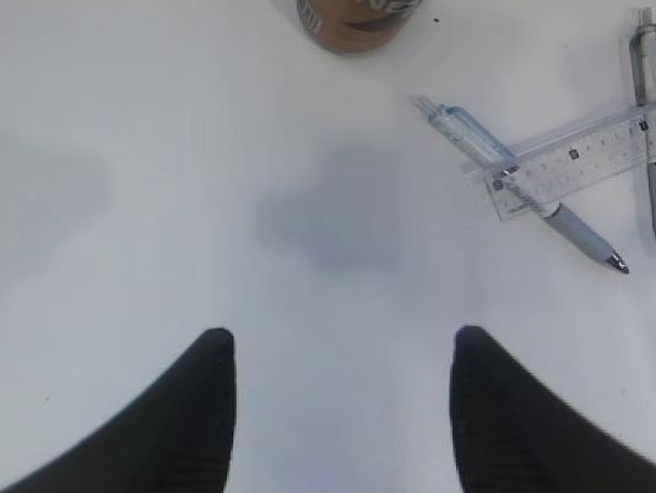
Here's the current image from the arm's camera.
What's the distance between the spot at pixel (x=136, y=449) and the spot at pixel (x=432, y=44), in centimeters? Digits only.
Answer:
29.2
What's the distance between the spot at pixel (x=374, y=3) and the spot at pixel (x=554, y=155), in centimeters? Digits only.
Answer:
13.7
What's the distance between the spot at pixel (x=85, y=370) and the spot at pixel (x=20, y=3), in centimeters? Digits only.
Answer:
17.0
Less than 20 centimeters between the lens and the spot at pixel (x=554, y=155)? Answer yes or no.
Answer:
No
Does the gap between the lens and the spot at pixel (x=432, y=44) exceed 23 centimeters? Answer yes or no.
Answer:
Yes
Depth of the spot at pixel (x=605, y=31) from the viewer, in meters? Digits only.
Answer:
0.353
